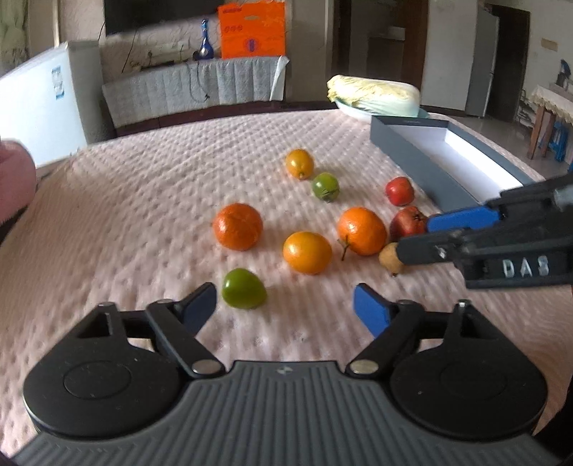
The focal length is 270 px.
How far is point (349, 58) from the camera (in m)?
2.980
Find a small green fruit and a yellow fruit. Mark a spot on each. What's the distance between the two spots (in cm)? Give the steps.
Small green fruit: at (243, 290), depth ~ 16.3 cm
Yellow fruit: at (307, 251), depth ~ 18.5 cm
Gap in the image plane ~ 4.7 cm
Depth gap = 18.5 - 16.3 = 2.2 cm
Total distance = sqrt(gap in the image plane**2 + depth gap**2) = sqrt(4.7**2 + 2.2**2) = 5.2 cm
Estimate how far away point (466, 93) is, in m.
2.347
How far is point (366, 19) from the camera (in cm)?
262.4
